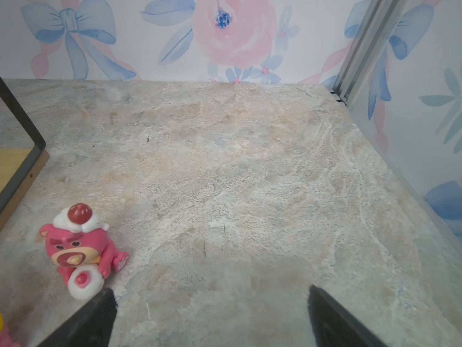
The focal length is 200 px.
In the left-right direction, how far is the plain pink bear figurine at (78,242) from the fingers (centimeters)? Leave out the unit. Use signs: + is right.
-8.4
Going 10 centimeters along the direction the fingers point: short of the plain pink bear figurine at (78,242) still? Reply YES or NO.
NO
